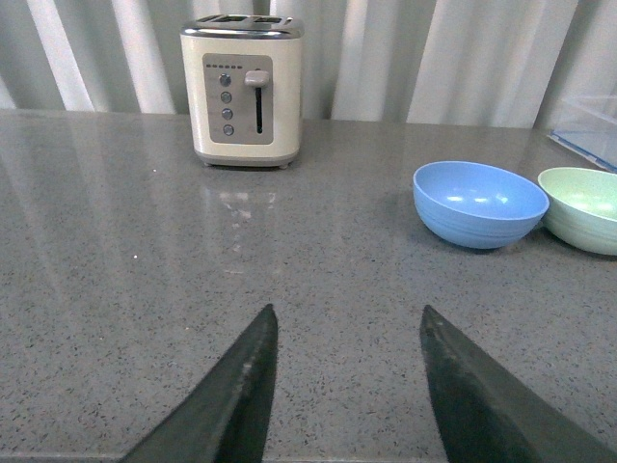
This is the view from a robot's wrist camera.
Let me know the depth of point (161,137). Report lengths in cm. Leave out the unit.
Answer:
66.5
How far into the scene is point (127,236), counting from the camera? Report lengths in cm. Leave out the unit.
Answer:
39.8
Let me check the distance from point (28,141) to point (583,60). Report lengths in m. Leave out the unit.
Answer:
1.003
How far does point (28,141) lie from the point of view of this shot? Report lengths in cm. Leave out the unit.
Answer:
63.3
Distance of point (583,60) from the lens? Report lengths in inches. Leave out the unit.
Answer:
28.3
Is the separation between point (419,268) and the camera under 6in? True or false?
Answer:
false
